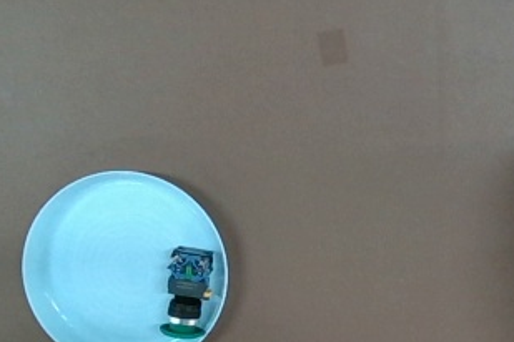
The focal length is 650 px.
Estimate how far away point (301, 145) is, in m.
0.579
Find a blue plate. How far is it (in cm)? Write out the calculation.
Location: (102, 293)
Endpoints: (22, 271), (228, 271)
Size in pixels = 228 - 22 = 206 px
Actual size ≈ 18.5 cm
Depth = focal length · actual size / size in pixels = 650 · 18.5 / 206 = 58.4 cm
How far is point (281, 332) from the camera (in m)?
0.602
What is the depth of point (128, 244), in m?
0.588
